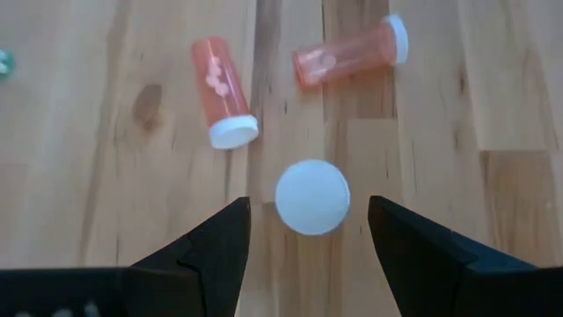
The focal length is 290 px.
[request] Figure out whether the surface at (47, 74) or the surface at (352, 221) is nearer the camera. Format: JSON
[reply] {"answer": "surface at (352, 221)"}
[request] What's the depth to the surface at (139, 203), in m? Format: JSON
[reply] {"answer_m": 0.162}
[request] Could you check if the surface at (495, 225) is closer to the camera than 0.2 m? Format: JSON
[reply] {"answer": true}
[request] Which of the two, the surface at (231, 133) or the surface at (173, 20), is further from the camera? Format: JSON
[reply] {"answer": "surface at (173, 20)"}
